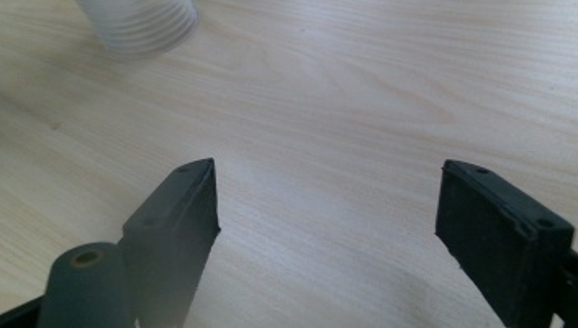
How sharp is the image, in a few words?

Slightly blurry and grainy

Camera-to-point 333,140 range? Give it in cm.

17.5 cm.

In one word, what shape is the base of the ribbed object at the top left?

Round

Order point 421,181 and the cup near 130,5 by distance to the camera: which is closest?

Point 421,181.

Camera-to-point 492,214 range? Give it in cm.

7.6 cm.

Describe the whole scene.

A gripper with two dark fingers, held apart, reaches over a pale wood-grain surface. Nothing is held between the fingers. Part of a translucent, whitish ribbed object, possibly a plastic cup, is visible at the top left.

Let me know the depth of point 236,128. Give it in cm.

18.9 cm.

